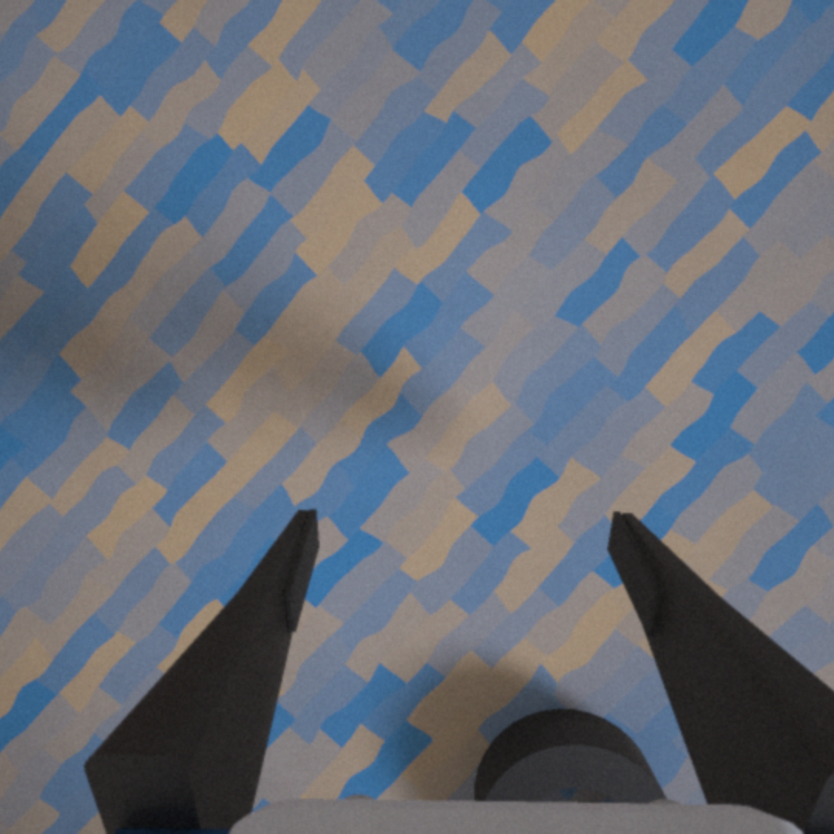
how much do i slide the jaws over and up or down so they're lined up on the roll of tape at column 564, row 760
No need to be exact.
Just 30 millimetres to the right and 69 millimetres down.

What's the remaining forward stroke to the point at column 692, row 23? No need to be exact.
The point at column 692, row 23: 82 millimetres.

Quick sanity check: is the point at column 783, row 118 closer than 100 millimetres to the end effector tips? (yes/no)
No

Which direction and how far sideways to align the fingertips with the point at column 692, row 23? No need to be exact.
Around 69 millimetres to the right.

